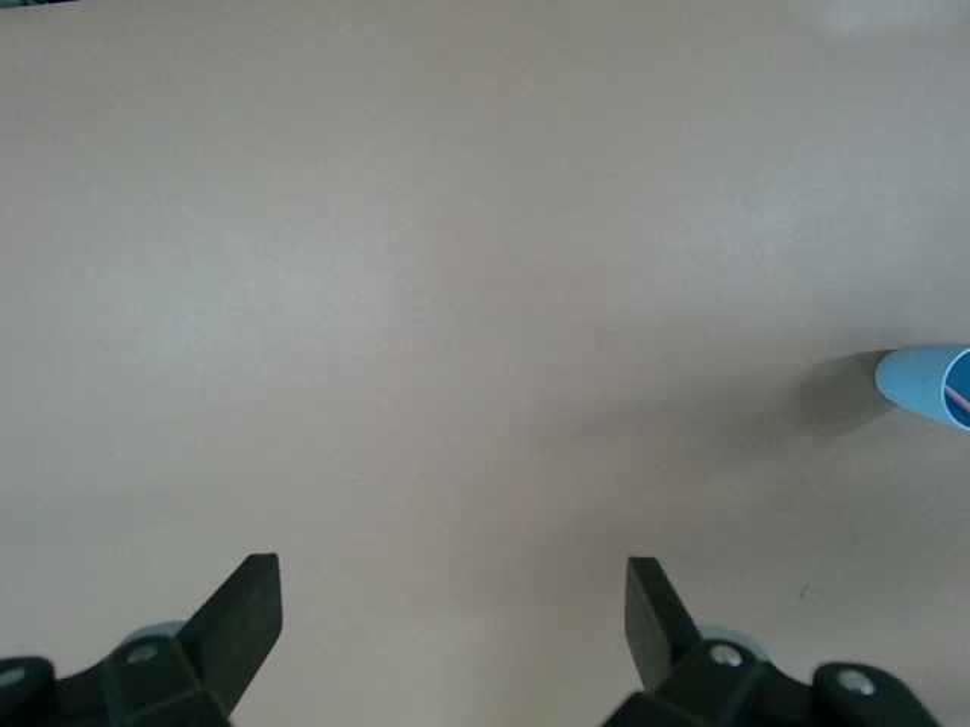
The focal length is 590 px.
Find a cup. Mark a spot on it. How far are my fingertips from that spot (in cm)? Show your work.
Where the fingertips would meet: pixel (452, 592), depth ≈ 16.4 cm
Cup: pixel (928, 386), depth ≈ 52.3 cm
Ahead = object depth − fingertip depth = 52.3 − 16.4 = 35.9 cm
Right of the fingertips ≈ 40.4 cm
Down from the fingertips ≈ -4.7 cm
Total distance = √(ahead² + right² + down²) = √(35.9² + 40.4² + (-4.7)²) = 54.2 cm
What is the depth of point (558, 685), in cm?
63.9
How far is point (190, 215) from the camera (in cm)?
57.5
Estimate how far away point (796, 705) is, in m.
0.099
